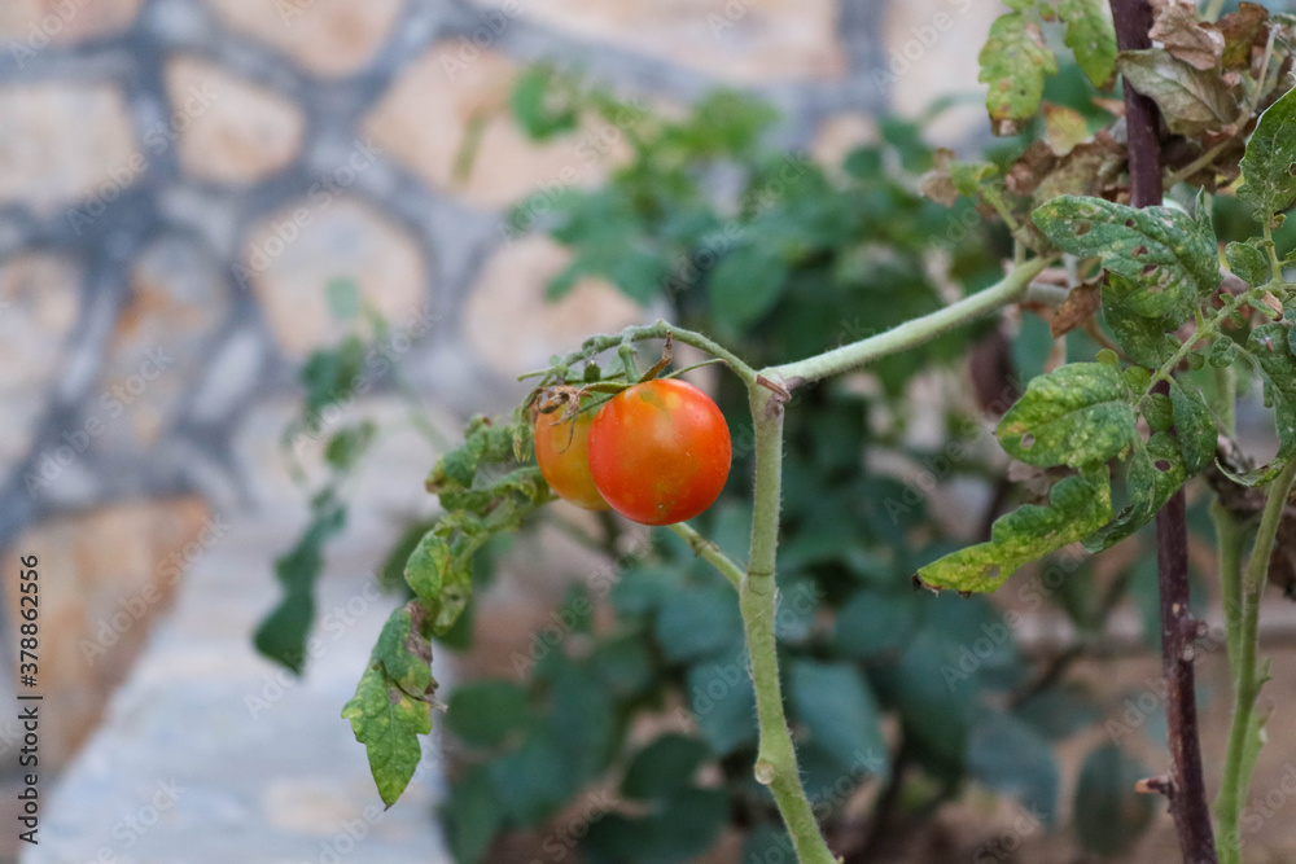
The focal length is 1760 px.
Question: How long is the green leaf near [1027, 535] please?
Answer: approximately 0.063 metres

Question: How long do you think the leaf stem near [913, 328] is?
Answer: approximately 0.111 metres

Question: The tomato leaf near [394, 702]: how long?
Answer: approximately 0.067 metres

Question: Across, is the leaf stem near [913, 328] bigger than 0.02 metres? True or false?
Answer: false

